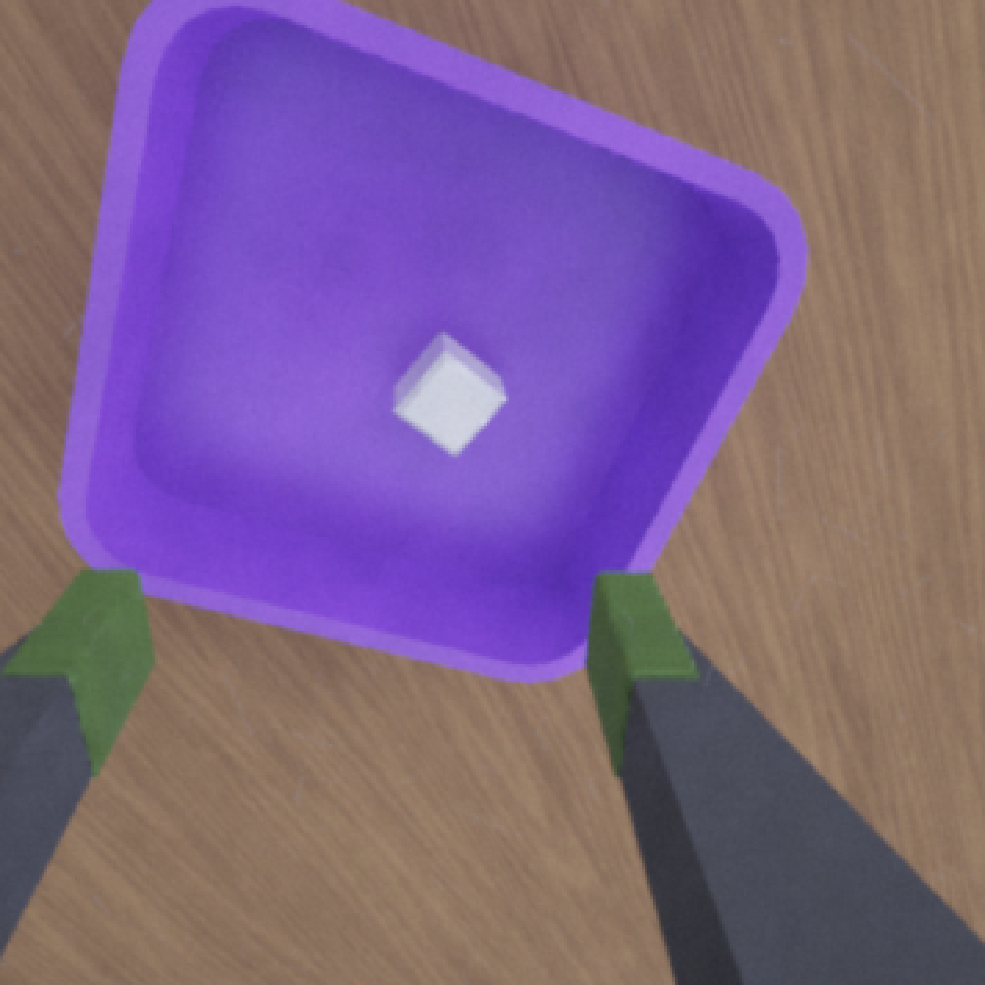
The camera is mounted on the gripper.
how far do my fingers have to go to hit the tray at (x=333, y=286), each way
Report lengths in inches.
left: 0.5 / up: 1.5 / forward: 3.2
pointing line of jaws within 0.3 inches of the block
Nope
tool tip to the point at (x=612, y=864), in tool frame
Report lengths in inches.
right: 3.0 / down: 7.1 / forward: 3.8
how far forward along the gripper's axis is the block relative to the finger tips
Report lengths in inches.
2.6
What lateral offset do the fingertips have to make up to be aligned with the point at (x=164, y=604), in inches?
left: 2.7
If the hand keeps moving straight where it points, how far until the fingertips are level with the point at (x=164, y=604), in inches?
3.4
